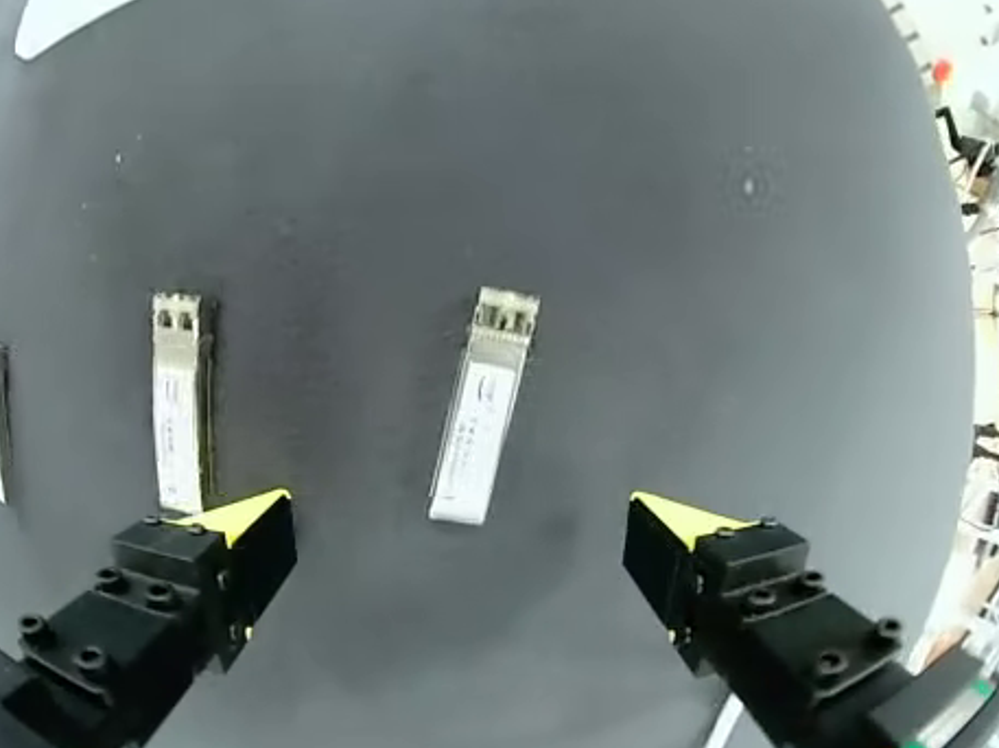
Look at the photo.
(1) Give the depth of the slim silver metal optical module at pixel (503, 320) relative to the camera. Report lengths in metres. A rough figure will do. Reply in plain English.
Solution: The depth is 0.11 metres.
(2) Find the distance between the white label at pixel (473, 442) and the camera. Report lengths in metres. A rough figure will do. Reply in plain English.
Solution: The camera is 0.11 metres from the white label at pixel (473, 442).
